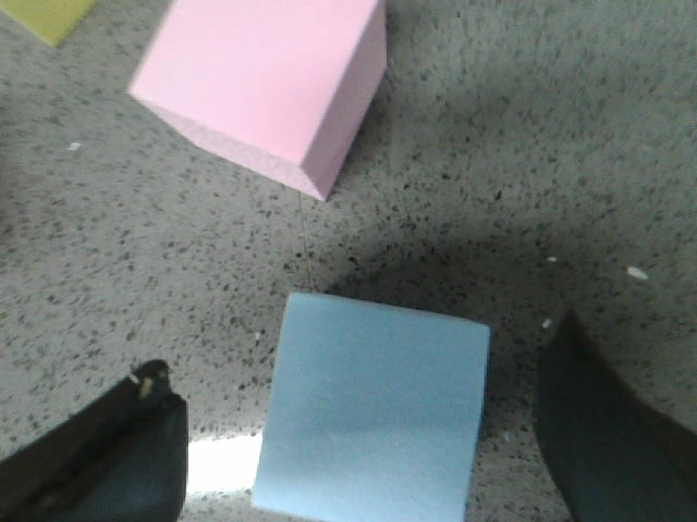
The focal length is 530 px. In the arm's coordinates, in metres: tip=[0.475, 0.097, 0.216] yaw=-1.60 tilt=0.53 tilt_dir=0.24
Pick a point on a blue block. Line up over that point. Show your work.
Blue block: pixel (374, 415)
Where the gripper would land: (376, 380)
Error right in the picture: about -0.002 m
Error up in the picture: about -0.010 m
Picture right, in the arm's axes = (cos(yaw), sin(yaw)) = (cos(-1.60), sin(-1.60)) = (-0.029, -1.000)
Picture up, in the arm's axes = (-sin(yaw), cos(yaw)) = (1.000, -0.029)
Move = error right * picture right + error up * picture up = -0.002 * (-0.029, -1.000) + (-0.010) * (1.000, -0.029) = (-0.010, 0.002) m
Goal = tip + move = (0.475, 0.097) + (-0.010, 0.002) = (0.465, 0.099) m
Distance to move = sqrt((-0.010)^2 + 0.002^2) = 0.010 m
Already lined up (within 0.02 m)? 0.010 < 0.02, so yes
